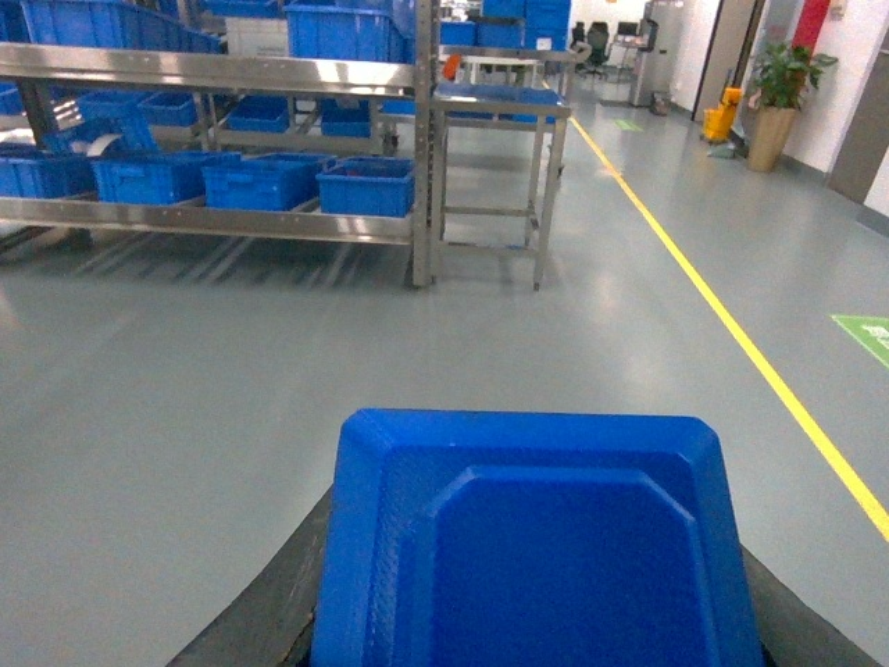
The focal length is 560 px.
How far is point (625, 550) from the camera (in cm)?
6.3
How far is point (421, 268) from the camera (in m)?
2.47
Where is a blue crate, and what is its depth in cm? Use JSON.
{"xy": [35, 177], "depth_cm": 216.7}
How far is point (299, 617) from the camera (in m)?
0.06
